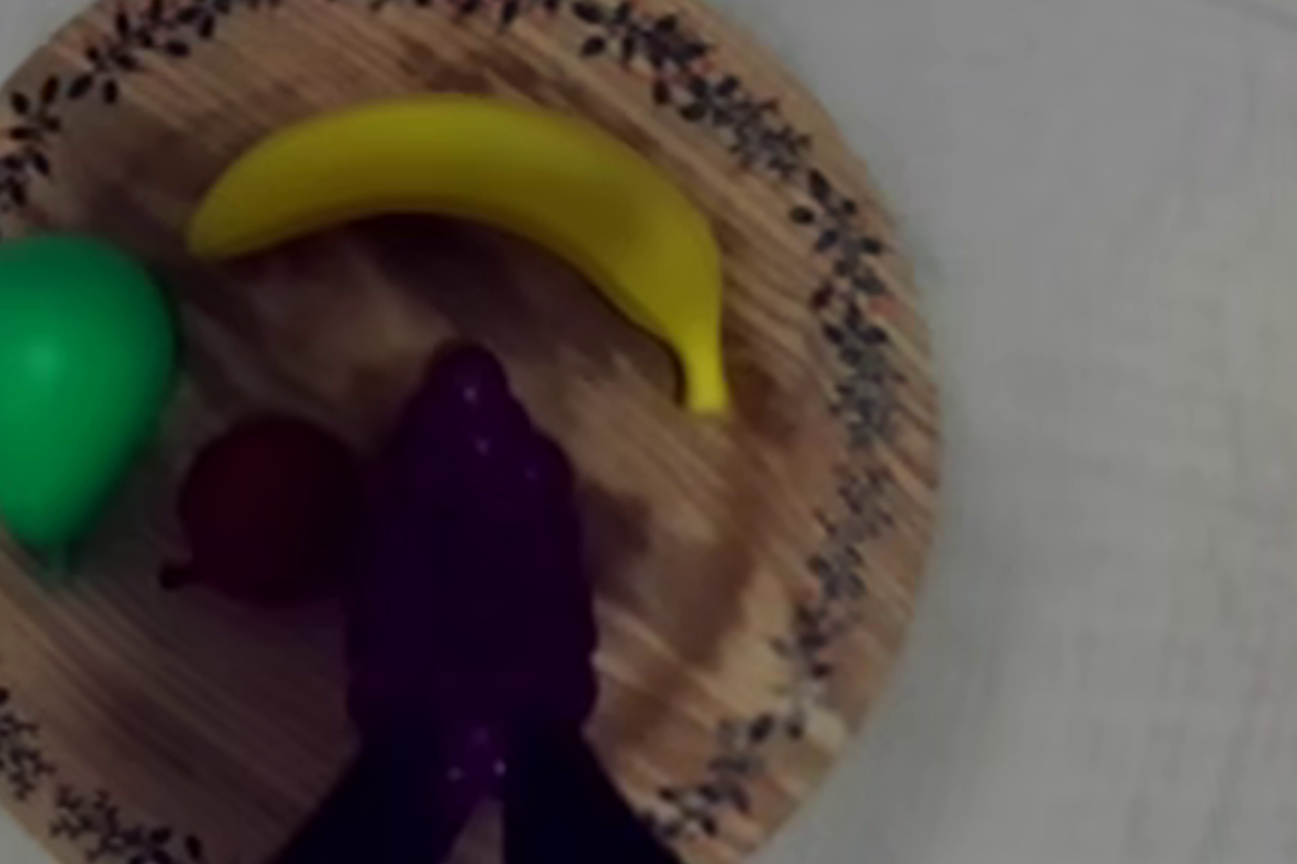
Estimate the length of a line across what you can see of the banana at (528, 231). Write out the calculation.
Actual size ~ 12.1 cm
Endpoints: (257, 147), (719, 291)
Apparent size = sqrt((719 - 257)**2 + (291 - 147)**2) = 484 px
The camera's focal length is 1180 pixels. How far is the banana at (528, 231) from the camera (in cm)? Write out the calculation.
Distance = focal length * actual size / apparent size = 1180 * 12.1 / 484 = 29.5 cm
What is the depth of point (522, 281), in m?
0.306
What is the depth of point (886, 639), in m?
0.304
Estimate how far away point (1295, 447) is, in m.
0.313
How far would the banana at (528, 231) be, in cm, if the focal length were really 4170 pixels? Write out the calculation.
Distance = focal length * actual size / apparent size = 4170 * 12.1 / 484 = 104.2 cm
